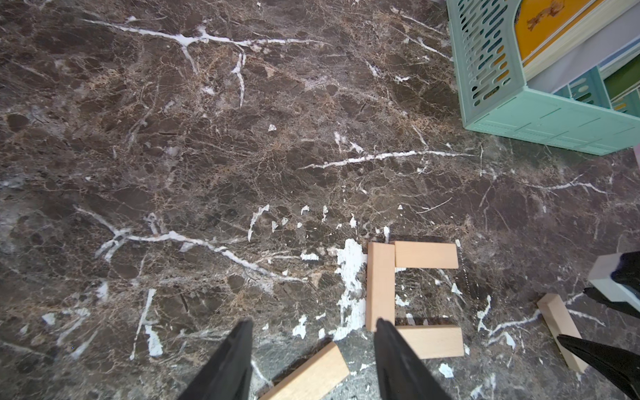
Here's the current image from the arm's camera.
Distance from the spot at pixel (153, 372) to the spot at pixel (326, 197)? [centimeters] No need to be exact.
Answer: Roughly 23 centimeters in a straight line.
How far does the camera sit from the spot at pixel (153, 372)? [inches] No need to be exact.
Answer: It's roughly 8 inches from the lens.
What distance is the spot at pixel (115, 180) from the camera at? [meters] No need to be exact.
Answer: Maybe 0.22 meters.
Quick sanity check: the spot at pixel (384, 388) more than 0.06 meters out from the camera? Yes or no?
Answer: Yes.
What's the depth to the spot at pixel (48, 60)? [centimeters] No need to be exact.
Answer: About 23 centimeters from the camera.
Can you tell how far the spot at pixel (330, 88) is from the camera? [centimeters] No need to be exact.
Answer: 32 centimeters, roughly.
